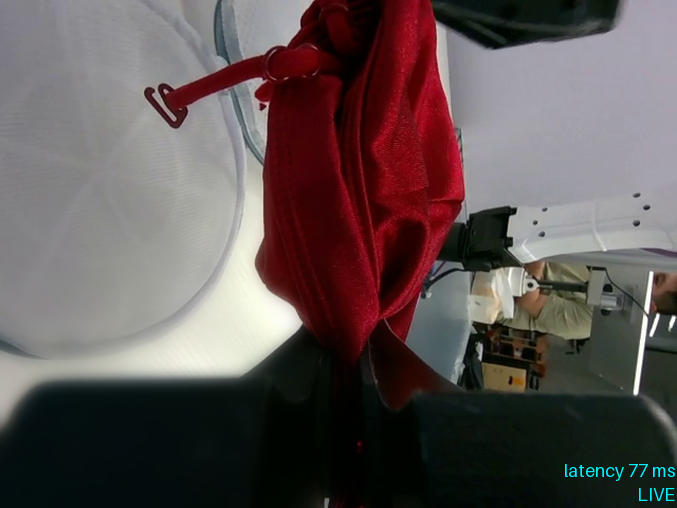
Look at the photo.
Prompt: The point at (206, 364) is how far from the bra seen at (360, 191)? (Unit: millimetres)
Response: 207

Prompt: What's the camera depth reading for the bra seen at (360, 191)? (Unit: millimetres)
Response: 103

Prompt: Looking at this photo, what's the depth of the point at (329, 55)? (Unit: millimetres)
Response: 110

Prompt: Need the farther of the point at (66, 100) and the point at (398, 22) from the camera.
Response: point at (66, 100)

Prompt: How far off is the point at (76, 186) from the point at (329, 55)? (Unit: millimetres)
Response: 138

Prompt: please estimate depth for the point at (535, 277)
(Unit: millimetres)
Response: 1633

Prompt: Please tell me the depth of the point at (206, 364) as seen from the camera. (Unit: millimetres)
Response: 266

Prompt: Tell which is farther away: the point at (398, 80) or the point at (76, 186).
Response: point at (76, 186)

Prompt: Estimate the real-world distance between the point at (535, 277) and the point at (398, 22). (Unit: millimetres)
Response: 1703

